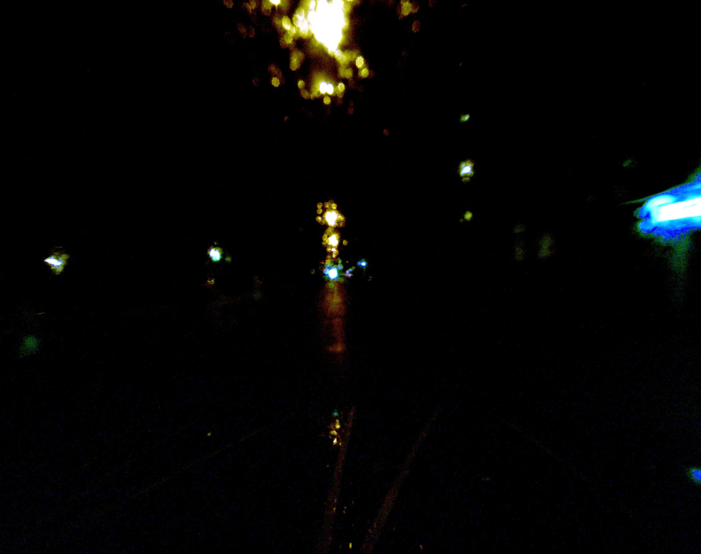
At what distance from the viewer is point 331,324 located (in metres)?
8.30

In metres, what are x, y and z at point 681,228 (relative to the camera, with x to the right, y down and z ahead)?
(7.70, -1.12, 5.90)

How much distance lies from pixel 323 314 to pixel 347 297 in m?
6.37

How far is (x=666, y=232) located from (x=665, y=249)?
0.42 meters

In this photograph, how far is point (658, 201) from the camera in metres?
5.50

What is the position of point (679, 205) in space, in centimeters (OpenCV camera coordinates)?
(743, -161, 573)

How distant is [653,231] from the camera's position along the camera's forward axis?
20.5 feet

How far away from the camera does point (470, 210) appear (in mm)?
15222

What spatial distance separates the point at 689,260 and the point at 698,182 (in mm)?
2566

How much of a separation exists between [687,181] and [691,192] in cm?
149

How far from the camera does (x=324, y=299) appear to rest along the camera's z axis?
16109 millimetres

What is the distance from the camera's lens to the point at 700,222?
16.8 feet

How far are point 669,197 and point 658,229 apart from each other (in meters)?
1.43

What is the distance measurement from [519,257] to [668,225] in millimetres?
6063

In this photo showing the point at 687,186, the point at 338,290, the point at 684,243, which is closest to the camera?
the point at 687,186

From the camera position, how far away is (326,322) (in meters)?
8.87

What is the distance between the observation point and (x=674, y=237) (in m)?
5.90

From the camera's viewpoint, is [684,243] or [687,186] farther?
[684,243]

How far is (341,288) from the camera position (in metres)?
25.5

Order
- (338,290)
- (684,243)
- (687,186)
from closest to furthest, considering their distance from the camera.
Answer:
(687,186)
(684,243)
(338,290)

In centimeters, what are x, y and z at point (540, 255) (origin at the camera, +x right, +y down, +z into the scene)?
(773, -87, 1041)
